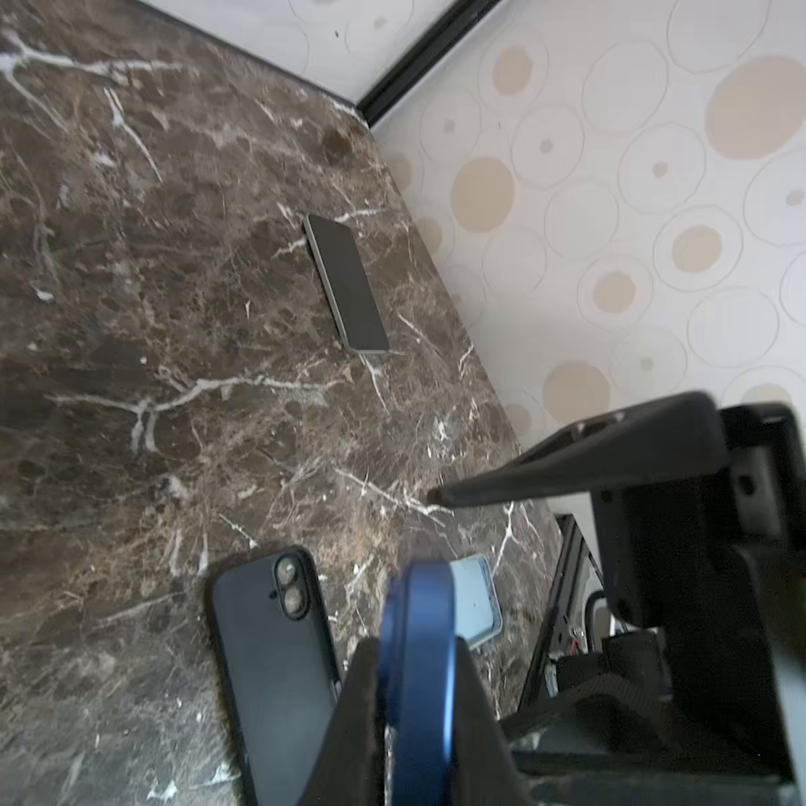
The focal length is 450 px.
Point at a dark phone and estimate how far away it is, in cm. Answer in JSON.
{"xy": [346, 283], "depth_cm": 47.8}
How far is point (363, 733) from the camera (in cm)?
6.7
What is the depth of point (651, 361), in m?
0.677
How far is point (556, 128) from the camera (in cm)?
65.1
